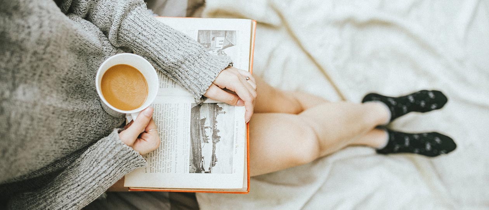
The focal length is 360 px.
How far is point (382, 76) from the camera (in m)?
0.91
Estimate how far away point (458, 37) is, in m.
0.89
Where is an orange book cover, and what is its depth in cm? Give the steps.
Pixel: (247, 137)
Edge pixels: (203, 191), (256, 23)
Size in pixels = √((256 - 203)² + (191 - 23)²) = 176 px
Physical size ≈ 31.3 cm
Distance from the camera = focal length × physical size / size in pixels = 360 × 31.3 / 176 = 64.0 cm
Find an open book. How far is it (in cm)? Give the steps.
Pixel: (200, 127)
Edge pixels: (184, 190), (224, 20)
Size in pixels = √((224 - 184)² + (190 - 20)²) = 175 px
Physical size ≈ 28.7 cm
Distance from the camera = focal length × physical size / size in pixels = 360 × 28.7 / 175 = 59.0 cm
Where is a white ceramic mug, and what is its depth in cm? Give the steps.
Pixel: (143, 71)
Edge pixels: (118, 116), (136, 54)
Size in pixels = √((136 - 118)² + (116 - 54)²) = 65 px
Physical size ≈ 9.4 cm
Distance from the camera = focal length × physical size / size in pixels = 360 × 9.4 / 65 = 52.1 cm
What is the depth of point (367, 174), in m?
0.84
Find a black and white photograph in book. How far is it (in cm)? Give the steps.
Pixel: (212, 138)
Edge pixels: (210, 172), (212, 103)
Size in pixels = √((212 - 210)² + (172 - 103)²) = 69 px
Physical size ≈ 11.5 cm
Distance from the camera = focal length × physical size / size in pixels = 360 × 11.5 / 69 = 60.0 cm
